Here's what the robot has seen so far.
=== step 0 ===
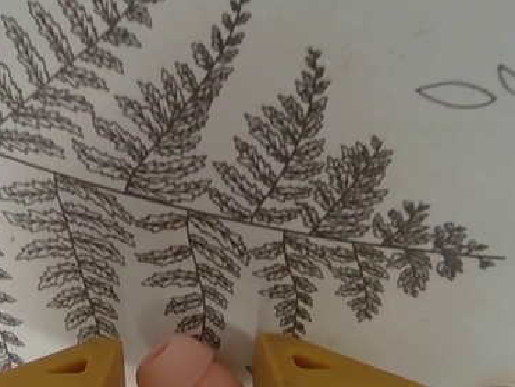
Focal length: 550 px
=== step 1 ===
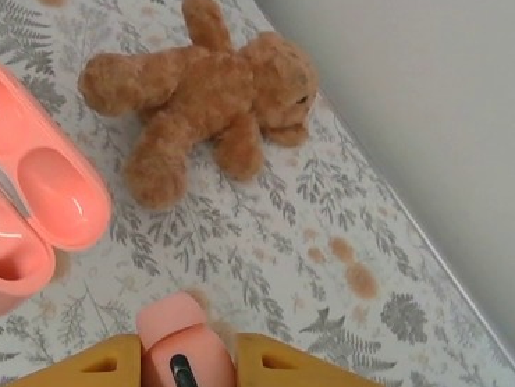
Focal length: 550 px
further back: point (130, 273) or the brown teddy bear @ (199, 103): the brown teddy bear @ (199, 103)
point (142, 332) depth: 8.9 cm
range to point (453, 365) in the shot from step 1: 61.9 cm
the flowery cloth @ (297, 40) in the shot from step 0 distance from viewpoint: 7.1 cm
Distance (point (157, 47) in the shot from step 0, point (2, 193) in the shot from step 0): 3.6 cm
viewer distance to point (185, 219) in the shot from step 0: 8.4 cm
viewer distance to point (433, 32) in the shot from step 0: 7.0 cm
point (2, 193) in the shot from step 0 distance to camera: 8.4 cm
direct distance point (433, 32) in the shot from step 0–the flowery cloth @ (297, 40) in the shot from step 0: 1.7 cm
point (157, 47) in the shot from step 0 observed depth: 7.2 cm
